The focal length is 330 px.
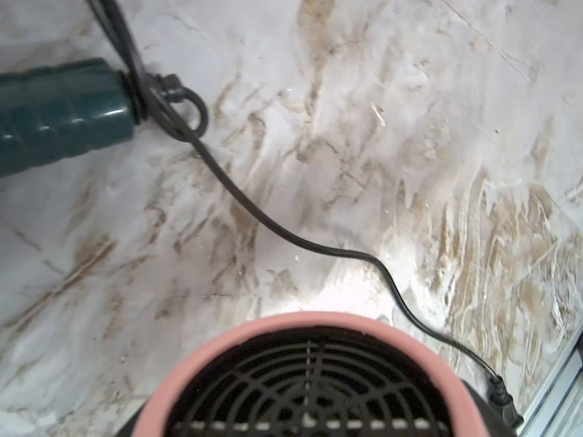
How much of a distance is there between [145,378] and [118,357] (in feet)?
0.056

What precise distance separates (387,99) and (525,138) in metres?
0.168

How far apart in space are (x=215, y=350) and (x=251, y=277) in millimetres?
118

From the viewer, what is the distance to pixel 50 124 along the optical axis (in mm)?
130

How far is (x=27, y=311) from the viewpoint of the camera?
0.156 m

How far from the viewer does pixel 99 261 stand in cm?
16.6

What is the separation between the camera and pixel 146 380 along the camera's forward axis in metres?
0.176

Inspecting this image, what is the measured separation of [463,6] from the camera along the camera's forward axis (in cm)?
26.1

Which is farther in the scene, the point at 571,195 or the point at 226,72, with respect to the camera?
the point at 571,195

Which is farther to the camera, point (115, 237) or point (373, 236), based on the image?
point (373, 236)

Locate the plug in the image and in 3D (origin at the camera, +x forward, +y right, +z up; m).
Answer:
[505,396], at (0.281, 0.187, -0.144)

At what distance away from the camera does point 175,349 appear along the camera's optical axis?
182mm

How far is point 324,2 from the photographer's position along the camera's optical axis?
21.0cm

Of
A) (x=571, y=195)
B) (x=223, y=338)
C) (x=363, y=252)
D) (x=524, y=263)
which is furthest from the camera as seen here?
(x=571, y=195)

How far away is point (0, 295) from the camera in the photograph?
15.2cm

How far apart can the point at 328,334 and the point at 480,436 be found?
0.038 meters

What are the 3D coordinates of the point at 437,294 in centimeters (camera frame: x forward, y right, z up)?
(26.0, 11.7, -5.6)

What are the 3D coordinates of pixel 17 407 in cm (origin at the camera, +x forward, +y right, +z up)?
(15.6, -11.9, -7.7)
